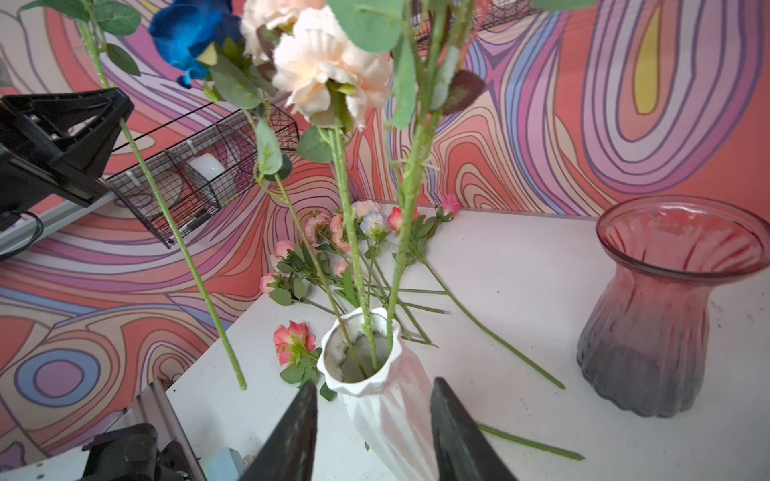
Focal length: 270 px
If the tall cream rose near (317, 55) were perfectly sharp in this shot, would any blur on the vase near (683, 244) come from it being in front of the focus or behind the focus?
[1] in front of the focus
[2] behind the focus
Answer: 2
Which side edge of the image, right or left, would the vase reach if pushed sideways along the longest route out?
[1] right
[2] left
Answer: 2
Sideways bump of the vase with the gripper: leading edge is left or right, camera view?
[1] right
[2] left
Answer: 1
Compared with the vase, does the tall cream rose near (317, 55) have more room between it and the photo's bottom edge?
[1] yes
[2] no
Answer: 1
